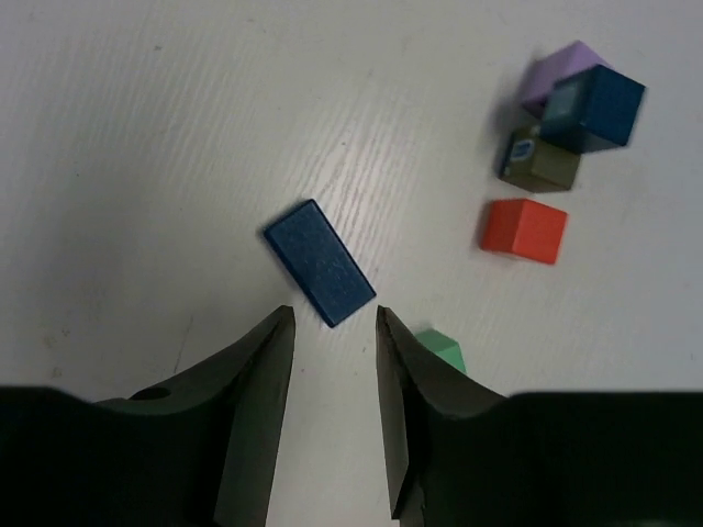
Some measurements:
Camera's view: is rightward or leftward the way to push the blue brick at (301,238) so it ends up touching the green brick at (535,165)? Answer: rightward
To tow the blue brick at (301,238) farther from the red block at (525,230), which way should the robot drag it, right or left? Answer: left
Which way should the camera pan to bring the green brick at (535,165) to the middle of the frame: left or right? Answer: right
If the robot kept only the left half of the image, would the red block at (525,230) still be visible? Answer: no
